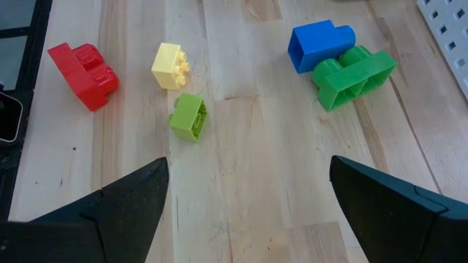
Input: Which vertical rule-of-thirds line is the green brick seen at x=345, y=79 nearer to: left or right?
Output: right
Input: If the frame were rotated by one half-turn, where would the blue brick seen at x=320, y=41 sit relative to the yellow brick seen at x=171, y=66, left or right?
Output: left
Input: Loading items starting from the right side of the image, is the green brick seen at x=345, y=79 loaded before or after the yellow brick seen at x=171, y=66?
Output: before
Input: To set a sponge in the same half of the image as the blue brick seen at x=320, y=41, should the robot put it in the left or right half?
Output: right
